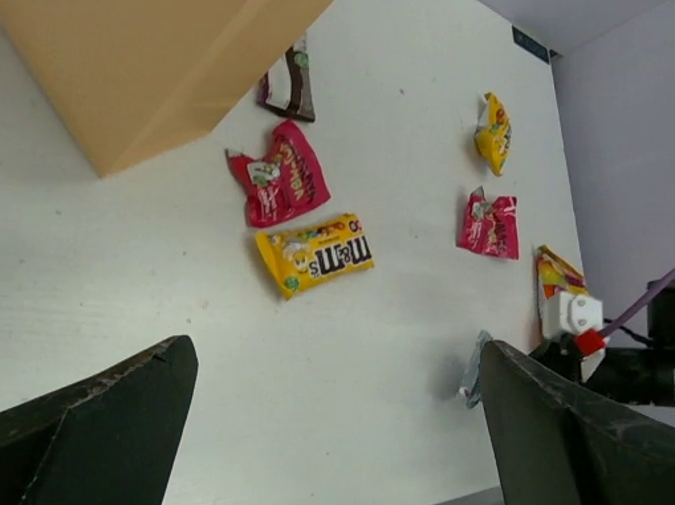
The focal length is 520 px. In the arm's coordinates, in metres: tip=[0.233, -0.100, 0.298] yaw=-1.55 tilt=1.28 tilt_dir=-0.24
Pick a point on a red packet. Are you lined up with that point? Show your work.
Red packet: pixel (285, 186)
Going straight down, the gripper lands at: (81, 405)
Error right in the picture ≈ 0.137 m
Error up in the picture ≈ 0.202 m
Picture right, in the arm's axes = (cos(yaw), sin(yaw)) = (cos(-1.55), sin(-1.55)) = (0.021, -1.000)
Picture up, in the arm's axes = (-sin(yaw), cos(yaw)) = (1.000, 0.021)
Move = error right × picture right + error up × picture up = 0.137 × (0.021, -1.000) + 0.202 × (1.000, 0.021) = (0.205, -0.133) m
New position = tip + move = (0.233, -0.100) + (0.205, -0.133) = (0.438, -0.233) m
Length of the move = √(0.205² + (-0.133)²) = 0.244 m
Lined up (within 0.02 m)? 0.244 ≥ 0.02, so no
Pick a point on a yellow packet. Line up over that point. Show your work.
Yellow packet: pixel (303, 259)
Going straight down, the gripper lands at: (81, 405)
Error right in the picture ≈ 0.160 m
Error up in the picture ≈ 0.138 m
Picture right, in the arm's axes = (cos(yaw), sin(yaw)) = (cos(-1.55), sin(-1.55)) = (0.021, -1.000)
Picture up, in the arm's axes = (-sin(yaw), cos(yaw)) = (1.000, 0.021)
Move = error right × picture right + error up × picture up = 0.160 × (0.021, -1.000) + 0.138 × (1.000, 0.021) = (0.141, -0.157) m
New position = tip + move = (0.233, -0.100) + (0.141, -0.157) = (0.374, -0.257) m
Length of the move = √(0.141² + (-0.157)²) = 0.211 m
Lined up before the move (within 0.02 m)? 0.211 ≥ 0.02, so no
